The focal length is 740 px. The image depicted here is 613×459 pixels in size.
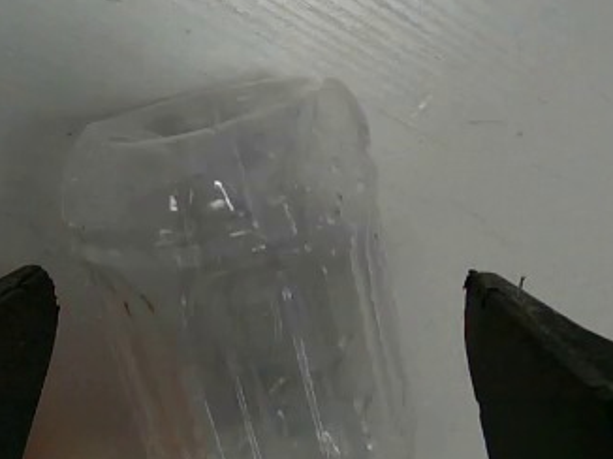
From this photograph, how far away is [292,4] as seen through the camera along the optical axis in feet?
0.57

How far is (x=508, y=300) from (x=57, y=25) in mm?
114

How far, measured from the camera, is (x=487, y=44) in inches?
7.44

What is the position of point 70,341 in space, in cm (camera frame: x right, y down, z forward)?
(-6.0, 2.8, 18.7)

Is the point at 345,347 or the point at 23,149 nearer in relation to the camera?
the point at 23,149

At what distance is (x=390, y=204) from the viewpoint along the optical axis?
0.20 m

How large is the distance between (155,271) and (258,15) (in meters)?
0.07

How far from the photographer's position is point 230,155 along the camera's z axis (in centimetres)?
17.3

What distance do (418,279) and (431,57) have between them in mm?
60

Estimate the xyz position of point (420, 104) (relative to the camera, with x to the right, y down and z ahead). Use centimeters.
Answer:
(2.9, -3.2, 19.0)

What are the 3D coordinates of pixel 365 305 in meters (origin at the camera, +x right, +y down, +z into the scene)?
(0.016, 0.021, 0.203)

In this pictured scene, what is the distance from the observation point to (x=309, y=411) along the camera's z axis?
20.2 cm

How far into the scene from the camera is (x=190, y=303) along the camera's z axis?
0.18m

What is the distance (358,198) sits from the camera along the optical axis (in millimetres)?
193

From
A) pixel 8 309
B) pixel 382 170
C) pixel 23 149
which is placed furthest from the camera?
pixel 382 170

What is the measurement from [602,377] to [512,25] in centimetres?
12.2

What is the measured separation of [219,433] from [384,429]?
5.0cm

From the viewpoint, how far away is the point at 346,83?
0.602ft

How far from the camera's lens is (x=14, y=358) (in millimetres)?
129

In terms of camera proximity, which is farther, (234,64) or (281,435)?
(281,435)

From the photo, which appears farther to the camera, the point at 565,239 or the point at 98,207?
the point at 565,239

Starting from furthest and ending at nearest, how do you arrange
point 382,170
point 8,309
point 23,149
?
point 382,170 > point 23,149 > point 8,309

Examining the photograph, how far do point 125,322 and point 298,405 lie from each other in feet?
0.17
